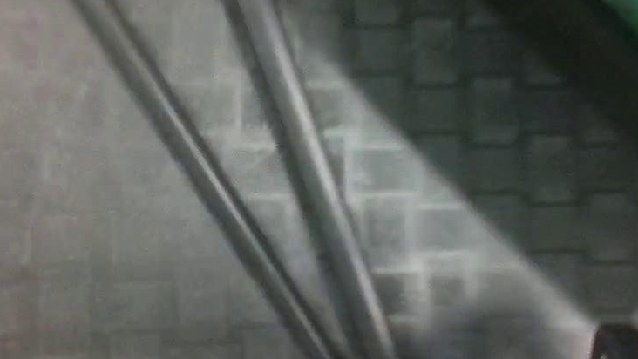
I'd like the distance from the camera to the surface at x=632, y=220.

Approximately 149 millimeters.

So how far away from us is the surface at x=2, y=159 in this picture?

Close to 133 millimeters.

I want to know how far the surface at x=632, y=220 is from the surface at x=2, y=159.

~114 millimeters

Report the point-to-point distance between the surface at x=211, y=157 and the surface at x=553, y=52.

They're about 66 millimeters apart.

